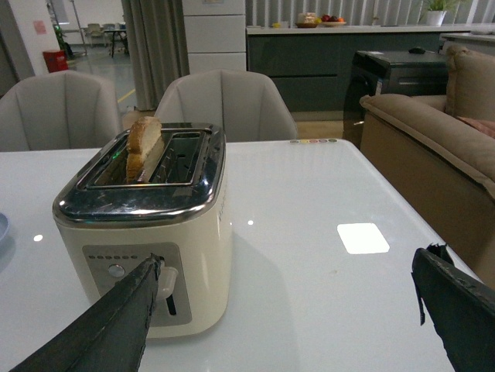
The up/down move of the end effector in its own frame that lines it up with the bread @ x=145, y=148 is 6.1cm down.
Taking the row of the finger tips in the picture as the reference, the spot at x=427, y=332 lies below it.
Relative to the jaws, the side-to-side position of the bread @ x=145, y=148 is 12.4cm to the left.
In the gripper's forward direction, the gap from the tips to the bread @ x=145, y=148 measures 24.2cm.
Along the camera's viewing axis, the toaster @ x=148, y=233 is 25.0cm out.
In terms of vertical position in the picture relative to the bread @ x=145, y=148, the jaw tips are further down.
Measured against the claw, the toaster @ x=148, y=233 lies left.
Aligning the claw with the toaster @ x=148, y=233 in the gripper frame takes 9.0cm to the left and 8.6cm down.
